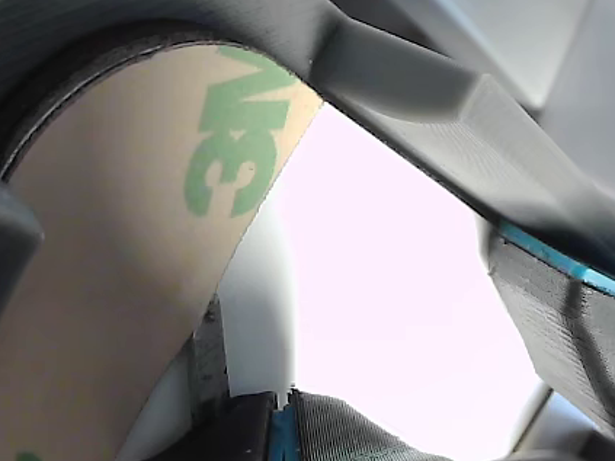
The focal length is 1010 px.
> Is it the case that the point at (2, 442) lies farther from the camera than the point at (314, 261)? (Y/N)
N
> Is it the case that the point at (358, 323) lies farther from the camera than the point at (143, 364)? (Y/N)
Y
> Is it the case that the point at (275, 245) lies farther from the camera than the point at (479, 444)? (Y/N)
N
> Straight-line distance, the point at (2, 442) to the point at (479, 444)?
102 millimetres
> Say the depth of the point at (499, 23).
302 millimetres
